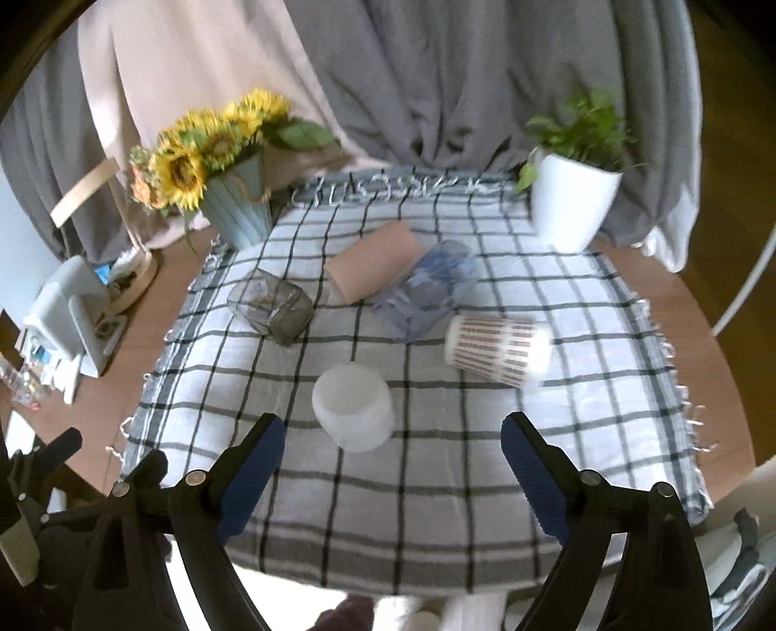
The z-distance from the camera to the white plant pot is 32.3 centimetres.
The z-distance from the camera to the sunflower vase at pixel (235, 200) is 39.8 centimetres.
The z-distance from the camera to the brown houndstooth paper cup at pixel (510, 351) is 24.3 centimetres.
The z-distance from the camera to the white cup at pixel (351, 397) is 22.4 centimetres.
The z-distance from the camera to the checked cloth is 21.7 centimetres.
